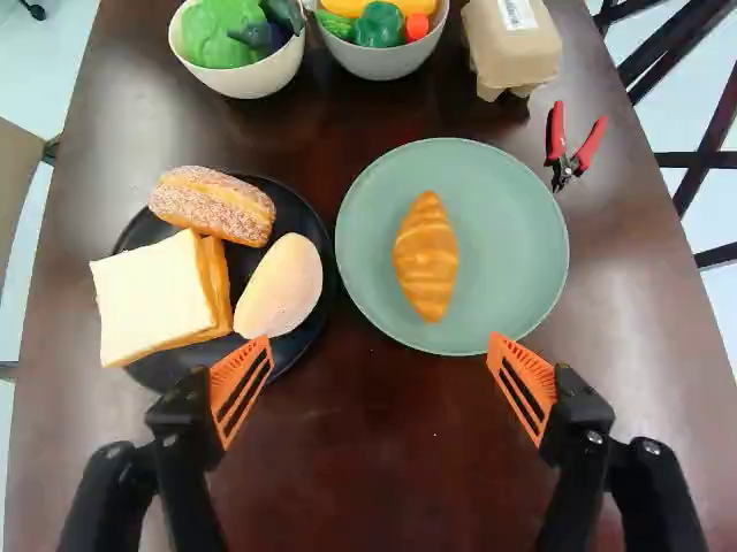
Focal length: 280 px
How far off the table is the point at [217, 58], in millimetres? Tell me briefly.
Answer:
Relative to the table, the height of the point at [217, 58] is 64 mm.
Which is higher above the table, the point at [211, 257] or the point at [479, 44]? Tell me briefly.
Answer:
The one that's higher is the point at [479, 44].
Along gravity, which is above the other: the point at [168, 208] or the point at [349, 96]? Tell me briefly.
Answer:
Of the point at [168, 208] and the point at [349, 96], the point at [168, 208] is higher.
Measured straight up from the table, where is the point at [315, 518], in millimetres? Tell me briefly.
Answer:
Relative to the table, the height of the point at [315, 518] is 0 mm.
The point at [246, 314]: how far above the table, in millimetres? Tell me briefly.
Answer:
The point at [246, 314] is 49 mm above the table.
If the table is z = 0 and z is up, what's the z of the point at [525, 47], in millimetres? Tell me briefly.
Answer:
Relative to the table, the height of the point at [525, 47] is 65 mm.
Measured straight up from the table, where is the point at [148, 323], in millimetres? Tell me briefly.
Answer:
Measured up from the table, the point at [148, 323] is at 41 mm.
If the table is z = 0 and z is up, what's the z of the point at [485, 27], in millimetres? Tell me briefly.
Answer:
The point at [485, 27] is 58 mm above the table.
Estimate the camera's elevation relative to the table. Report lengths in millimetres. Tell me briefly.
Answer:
The lens's height over the table is 303 mm.
